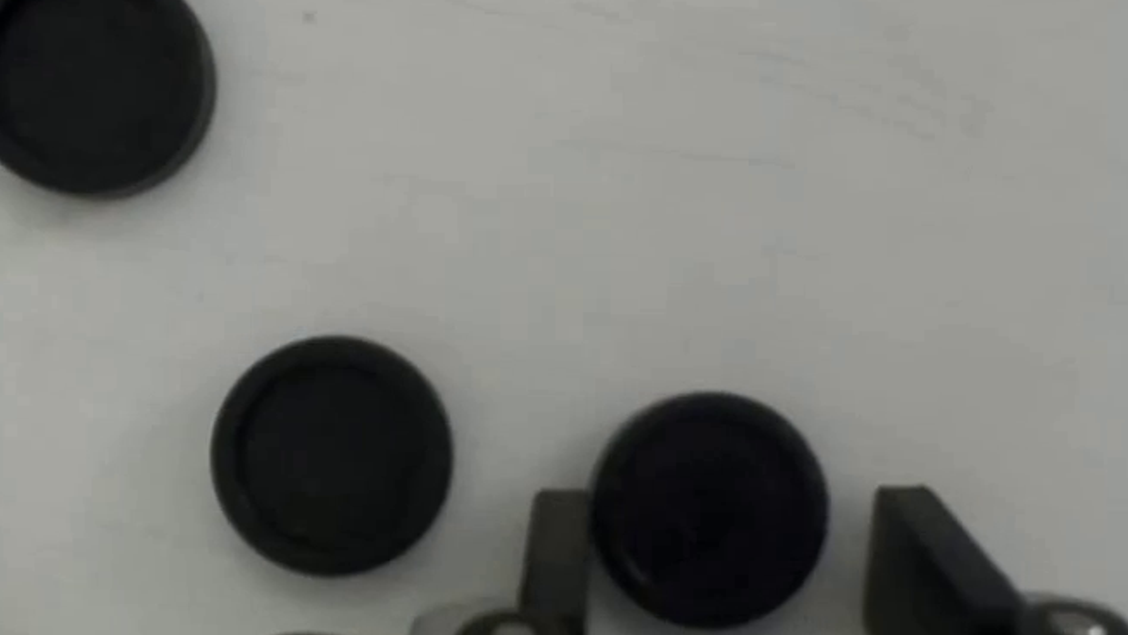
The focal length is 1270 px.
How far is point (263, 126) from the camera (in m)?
0.169
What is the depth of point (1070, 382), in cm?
17.3
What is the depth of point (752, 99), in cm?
17.1
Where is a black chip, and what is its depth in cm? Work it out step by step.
Pixel: (335, 440)
Endpoints: (211, 456), (451, 456)
Apparent size = 451 - 211 = 240 px
Physical size ≈ 3.1 cm
Depth = focal length · physical size / apparent size = 1270 · 3.1 / 240 = 16.4 cm
